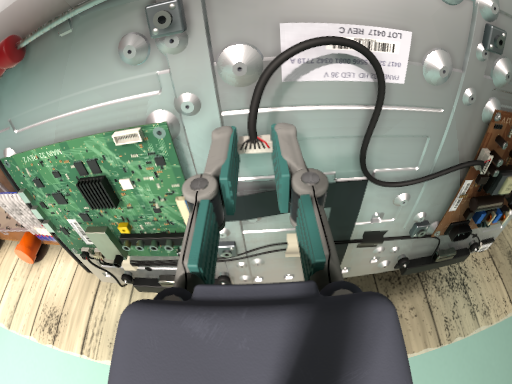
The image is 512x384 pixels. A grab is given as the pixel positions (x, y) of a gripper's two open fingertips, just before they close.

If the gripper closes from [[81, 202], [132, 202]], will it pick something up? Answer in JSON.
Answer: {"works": true}

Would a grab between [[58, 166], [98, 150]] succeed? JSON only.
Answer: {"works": false, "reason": "misses"}

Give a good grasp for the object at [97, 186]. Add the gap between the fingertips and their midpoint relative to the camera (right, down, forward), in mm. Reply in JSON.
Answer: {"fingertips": [[72, 196], [130, 185]], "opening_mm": 68, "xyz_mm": [-131, -1, 189]}

